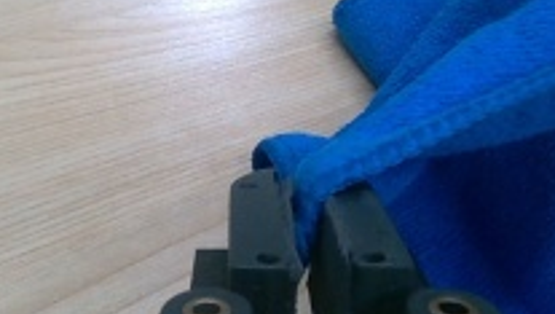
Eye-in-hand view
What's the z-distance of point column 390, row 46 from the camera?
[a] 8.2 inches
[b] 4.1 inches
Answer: a
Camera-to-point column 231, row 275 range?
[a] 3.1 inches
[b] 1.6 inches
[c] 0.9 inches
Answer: a
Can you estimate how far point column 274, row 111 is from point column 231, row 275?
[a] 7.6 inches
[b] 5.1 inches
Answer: b
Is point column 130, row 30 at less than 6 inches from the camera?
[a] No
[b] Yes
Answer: a
